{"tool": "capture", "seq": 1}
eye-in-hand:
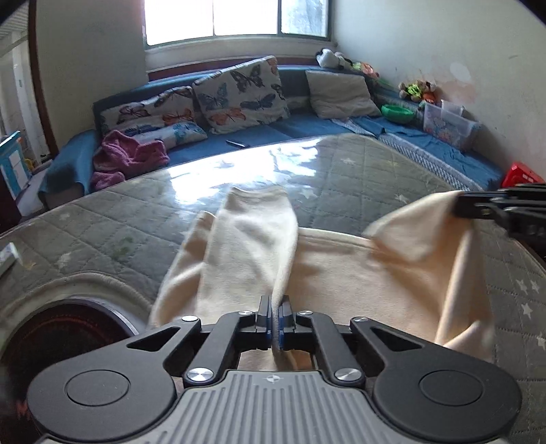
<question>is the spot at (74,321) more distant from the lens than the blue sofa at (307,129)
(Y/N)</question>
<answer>N</answer>
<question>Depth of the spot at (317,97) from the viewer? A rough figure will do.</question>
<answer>About 175cm.</answer>
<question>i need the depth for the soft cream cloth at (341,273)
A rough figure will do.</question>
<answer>It's about 21cm away.</answer>
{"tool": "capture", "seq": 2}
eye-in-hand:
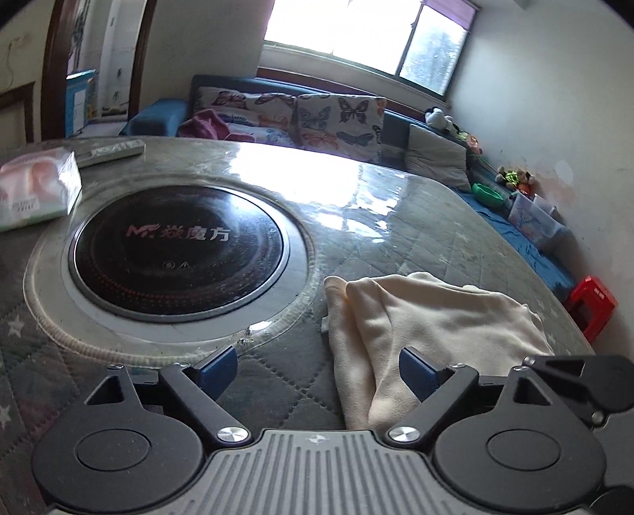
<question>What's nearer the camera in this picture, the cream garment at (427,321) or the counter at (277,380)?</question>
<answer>The counter is nearer the lens.</answer>
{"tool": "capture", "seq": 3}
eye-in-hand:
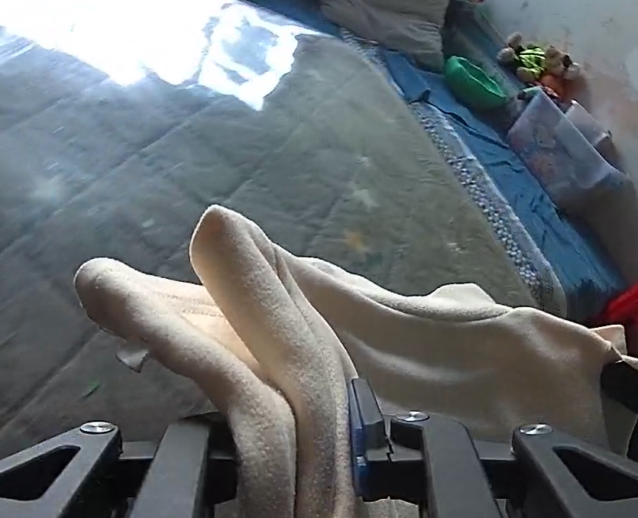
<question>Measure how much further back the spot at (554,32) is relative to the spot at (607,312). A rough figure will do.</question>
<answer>That's about 53cm.</answer>
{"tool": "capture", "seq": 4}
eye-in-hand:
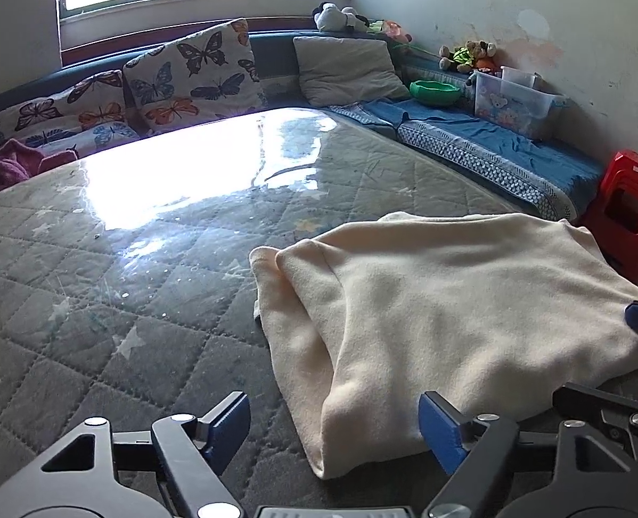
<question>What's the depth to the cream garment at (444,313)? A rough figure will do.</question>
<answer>Somewhere near 19cm.</answer>
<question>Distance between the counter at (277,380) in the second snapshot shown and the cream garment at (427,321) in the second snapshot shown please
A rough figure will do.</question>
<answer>Approximately 13cm.</answer>
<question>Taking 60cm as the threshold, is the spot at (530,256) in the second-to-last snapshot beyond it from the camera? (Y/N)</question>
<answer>Y</answer>
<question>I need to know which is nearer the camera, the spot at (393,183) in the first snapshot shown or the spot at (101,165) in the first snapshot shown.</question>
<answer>Closer: the spot at (393,183) in the first snapshot shown</answer>
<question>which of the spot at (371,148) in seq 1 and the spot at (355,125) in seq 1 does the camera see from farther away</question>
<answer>The farther one is the spot at (355,125) in seq 1.</answer>
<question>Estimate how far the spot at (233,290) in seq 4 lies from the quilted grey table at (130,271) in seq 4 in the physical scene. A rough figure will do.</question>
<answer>The distance is about 8cm.</answer>
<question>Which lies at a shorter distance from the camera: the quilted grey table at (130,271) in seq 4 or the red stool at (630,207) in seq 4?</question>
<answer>The quilted grey table is the nearer one.</answer>
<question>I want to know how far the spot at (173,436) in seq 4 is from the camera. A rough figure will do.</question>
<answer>Close to 9cm.</answer>
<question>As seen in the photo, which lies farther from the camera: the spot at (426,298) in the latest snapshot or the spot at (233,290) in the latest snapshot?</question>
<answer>The spot at (233,290) in the latest snapshot, by depth.</answer>
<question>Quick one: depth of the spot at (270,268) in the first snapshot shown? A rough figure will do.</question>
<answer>Close to 20cm.</answer>
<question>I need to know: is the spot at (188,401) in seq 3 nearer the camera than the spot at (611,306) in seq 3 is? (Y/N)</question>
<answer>Y</answer>
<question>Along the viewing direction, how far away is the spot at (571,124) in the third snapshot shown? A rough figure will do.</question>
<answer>Maybe 184cm.</answer>
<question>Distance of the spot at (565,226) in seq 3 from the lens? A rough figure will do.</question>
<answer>The spot at (565,226) in seq 3 sits about 181cm away.</answer>
